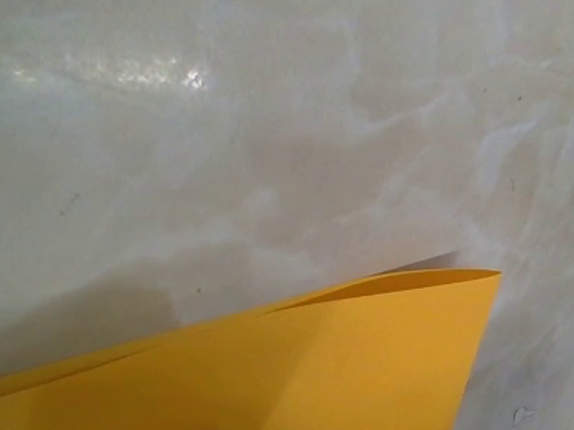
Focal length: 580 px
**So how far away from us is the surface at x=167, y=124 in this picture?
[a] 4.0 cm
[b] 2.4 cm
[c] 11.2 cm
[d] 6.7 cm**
[d] 6.7 cm

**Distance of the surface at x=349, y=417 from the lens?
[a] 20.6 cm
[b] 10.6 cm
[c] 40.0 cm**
[b] 10.6 cm

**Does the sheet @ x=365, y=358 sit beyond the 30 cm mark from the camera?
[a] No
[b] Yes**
[a] No

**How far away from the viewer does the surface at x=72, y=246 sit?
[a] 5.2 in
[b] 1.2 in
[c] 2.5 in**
[c] 2.5 in

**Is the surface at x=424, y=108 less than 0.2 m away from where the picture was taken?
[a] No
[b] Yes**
[b] Yes

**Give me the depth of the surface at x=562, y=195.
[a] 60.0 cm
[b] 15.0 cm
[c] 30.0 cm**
[b] 15.0 cm

